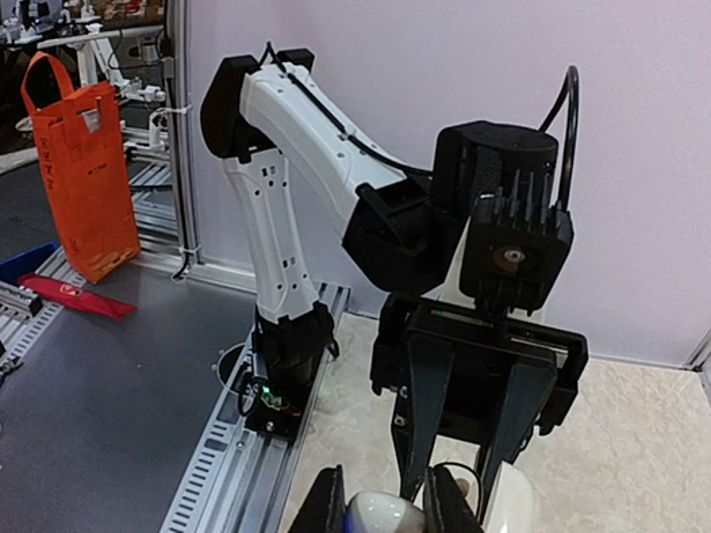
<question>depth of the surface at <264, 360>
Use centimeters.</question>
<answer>54.7 cm</answer>
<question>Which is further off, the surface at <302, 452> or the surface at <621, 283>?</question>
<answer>the surface at <621, 283></answer>
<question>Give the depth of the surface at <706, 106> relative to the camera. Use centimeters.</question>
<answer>49.3 cm</answer>
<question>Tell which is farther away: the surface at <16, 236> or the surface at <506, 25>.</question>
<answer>the surface at <16, 236></answer>
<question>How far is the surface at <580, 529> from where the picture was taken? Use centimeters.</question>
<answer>48.3 cm</answer>
